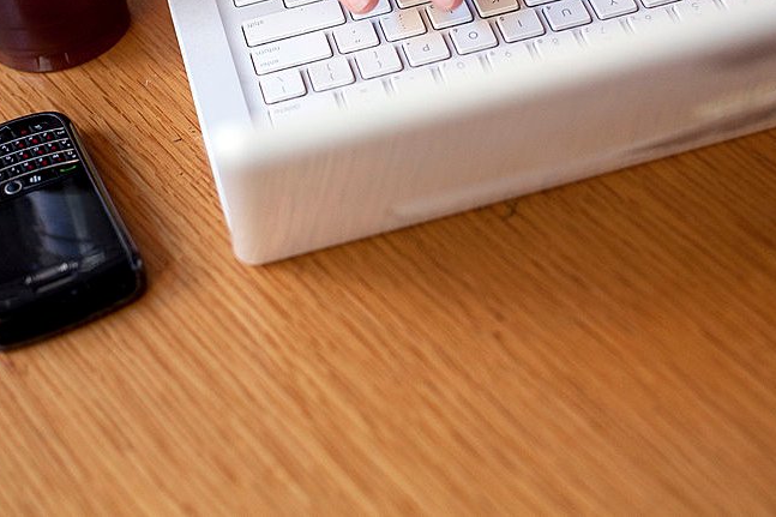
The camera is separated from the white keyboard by 64.4 cm.
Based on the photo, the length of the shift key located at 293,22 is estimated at 4.2 cm.
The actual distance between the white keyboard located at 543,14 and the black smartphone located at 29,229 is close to 22.0 cm.
